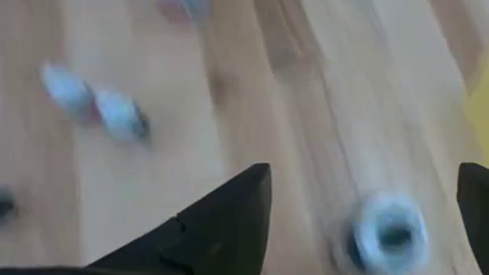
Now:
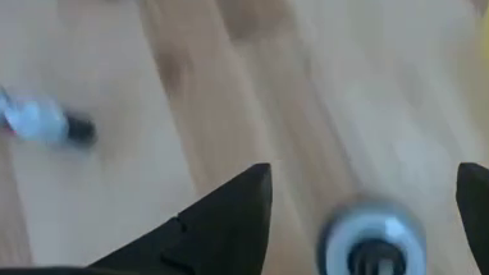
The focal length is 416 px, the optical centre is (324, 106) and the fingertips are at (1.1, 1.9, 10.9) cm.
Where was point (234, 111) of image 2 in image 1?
[267, 125]
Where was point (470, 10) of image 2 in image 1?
[458, 76]
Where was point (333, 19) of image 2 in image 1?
[353, 65]
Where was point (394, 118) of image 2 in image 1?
[391, 145]
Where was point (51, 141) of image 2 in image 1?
[121, 129]
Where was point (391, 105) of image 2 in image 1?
[389, 135]
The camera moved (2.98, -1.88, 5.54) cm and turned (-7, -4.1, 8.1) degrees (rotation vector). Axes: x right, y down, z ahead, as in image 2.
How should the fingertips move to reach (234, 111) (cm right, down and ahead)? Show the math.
Same point in image 1: (267, 125)
Lens distortion: small
Without the rotation = (267, 125) rotated by (7, 4.1, -8.1) degrees = (297, 80)
Parallax in x = 297 - 234 = 63 px
Pixels from centre = 297 - 324 = -27 px
Depth = (focal length * move right - pixels from centre * move ahead) / parallax = (416 * 2.98 - (-27) * 5.54) / 63 = (1239.68 - (-149.58)) / 63 = 1389.26 / 63 = 22.1 cm
Right of the camera = (x - centre x) * depth / focal length = (234 - 324) * 22.1 / 416 = -4.8 cm
Down from the camera = (y - centre y) * depth / focal length = (111 - 106) * 22.1 / 416 = 0.3 cm
From the fingertips = (right, down, depth) - fingertips = (-4.8, 0.3, 22.1) - (1.1, 1.9, 10.9) = (-5.9, -1.6, 11.2) cm
Between the fingers? no
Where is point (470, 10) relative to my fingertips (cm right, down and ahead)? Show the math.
Same point in image 1: (458, 76)
Lens distortion: small
Without the rotation = (458, 76) rotated by (7, 4.1, -8.1) degrees = (485, 1)
Parallax in x = 485 - 470 = 15 px
Pixels from centre = 485 - 324 = 161 px
Depth = (focal length * move right - pixels from centre * move ahead) / parallax = (416 * 2.98 - 161 * 5.54) / 15 = (1239.68 - 891.94) / 15 = 347.74 / 15 = 23.2 cm
Right of the camera = (x - centre x) * depth / focal length = (470 - 324) * 23.2 / 416 = 8.1 cm
Down from the camera = (y - centre y) * depth / focal length = (10 - 106) * 23.2 / 416 = -5.4 cm
From the fingertips = (right, down, depth) - fingertips = (8.1, -5.4, 23.2) - (1.1, 1.9, 10.9) = (7.0, -7.3, 12.3) cm
Between the fingers? no
